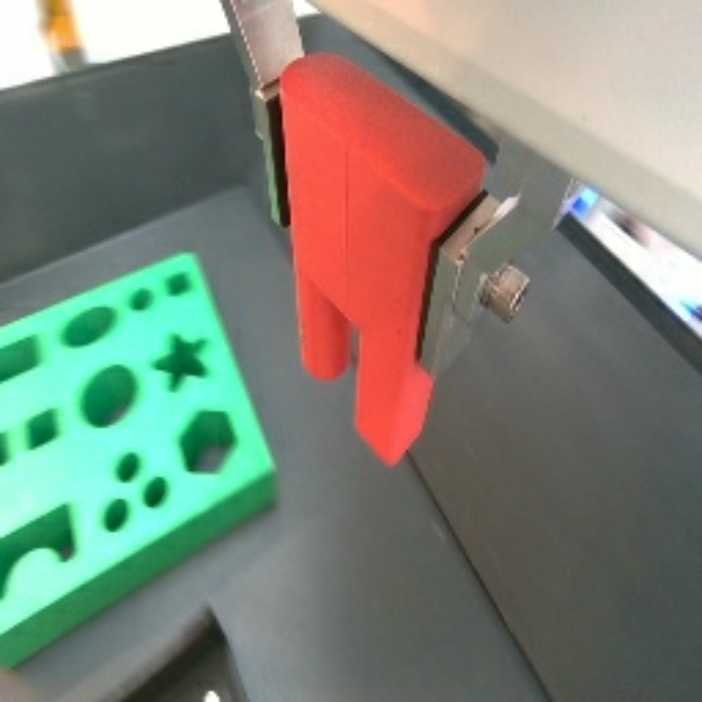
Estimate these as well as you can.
Input: Of the two, the surface at column 371, row 401 and the surface at column 234, row 242, which is closest to the camera?
Output: The surface at column 371, row 401 is closer to the camera.
Input: What is the Euclidean distance between the surface at column 267, row 390 and the surface at column 234, row 242?
Output: They're about 7.4 inches apart.
Input: How far is the surface at column 684, row 607 from me, looking through this camera?
Output: Maybe 11.6 inches.
Input: The surface at column 267, row 390 or the surface at column 451, row 481: which one is nearer the camera?
Output: The surface at column 451, row 481.
Input: Does the surface at column 544, row 368 lie beyond 21 inches of the camera? (Y/N)
Output: N
Input: what depth is the surface at column 500, row 286 at
Output: It's 4.2 inches away.
